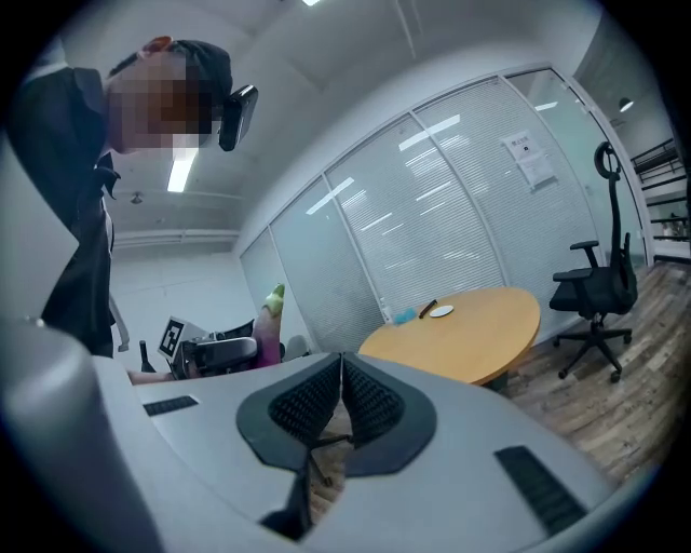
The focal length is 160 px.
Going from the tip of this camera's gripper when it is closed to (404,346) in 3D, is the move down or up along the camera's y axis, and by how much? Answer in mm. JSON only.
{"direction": "down", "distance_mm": 305}

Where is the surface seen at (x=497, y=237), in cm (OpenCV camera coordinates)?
(116.6, -30.2, 97.9)

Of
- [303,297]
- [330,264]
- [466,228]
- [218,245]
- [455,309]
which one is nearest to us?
[455,309]

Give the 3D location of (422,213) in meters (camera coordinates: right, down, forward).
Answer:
(0.639, -0.526, 1.246)

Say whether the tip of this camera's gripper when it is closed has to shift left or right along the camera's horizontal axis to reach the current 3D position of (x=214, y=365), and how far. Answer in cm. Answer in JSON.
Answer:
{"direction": "left", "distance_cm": 14.8}

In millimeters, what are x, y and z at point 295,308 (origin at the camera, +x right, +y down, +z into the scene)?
(-684, 434, 2106)

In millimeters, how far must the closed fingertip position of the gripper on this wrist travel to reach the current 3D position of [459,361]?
586

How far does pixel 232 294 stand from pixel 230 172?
2.09 metres

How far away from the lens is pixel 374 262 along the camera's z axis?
4.982 feet

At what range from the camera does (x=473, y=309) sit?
758 mm

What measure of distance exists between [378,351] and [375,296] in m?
0.75

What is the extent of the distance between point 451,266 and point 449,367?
98.4 centimetres

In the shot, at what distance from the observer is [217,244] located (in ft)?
8.46

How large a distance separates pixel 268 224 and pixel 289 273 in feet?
2.64

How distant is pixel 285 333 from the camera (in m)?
2.29

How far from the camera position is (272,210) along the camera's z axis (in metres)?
2.07

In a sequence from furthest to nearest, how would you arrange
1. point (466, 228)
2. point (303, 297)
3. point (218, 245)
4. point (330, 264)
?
point (218, 245)
point (303, 297)
point (330, 264)
point (466, 228)

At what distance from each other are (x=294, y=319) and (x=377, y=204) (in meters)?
1.76

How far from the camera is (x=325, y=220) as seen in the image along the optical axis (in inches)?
67.32

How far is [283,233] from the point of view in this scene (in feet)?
6.68

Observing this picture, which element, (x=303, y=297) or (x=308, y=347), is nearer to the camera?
(x=308, y=347)

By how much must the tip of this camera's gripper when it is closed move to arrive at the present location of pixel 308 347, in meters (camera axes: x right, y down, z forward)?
(-0.440, 0.782, 1.689)

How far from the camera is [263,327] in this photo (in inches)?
7.31

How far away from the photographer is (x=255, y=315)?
2574 mm

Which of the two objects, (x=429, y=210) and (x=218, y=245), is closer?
(x=429, y=210)

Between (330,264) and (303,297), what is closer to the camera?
(330,264)

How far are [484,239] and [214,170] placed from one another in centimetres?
362.0
